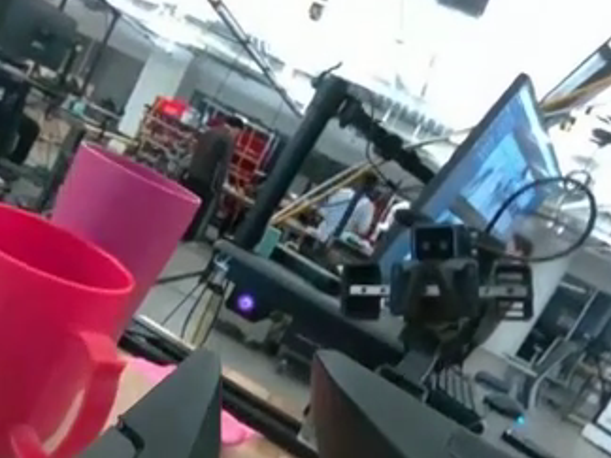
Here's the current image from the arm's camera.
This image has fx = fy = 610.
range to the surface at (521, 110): 1.171 m
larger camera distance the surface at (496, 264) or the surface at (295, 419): The surface at (295, 419)
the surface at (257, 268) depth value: 1.256 m
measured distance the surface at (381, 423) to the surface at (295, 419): 0.854 m
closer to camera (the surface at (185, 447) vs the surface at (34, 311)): The surface at (185, 447)
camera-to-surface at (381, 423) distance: 0.077 m
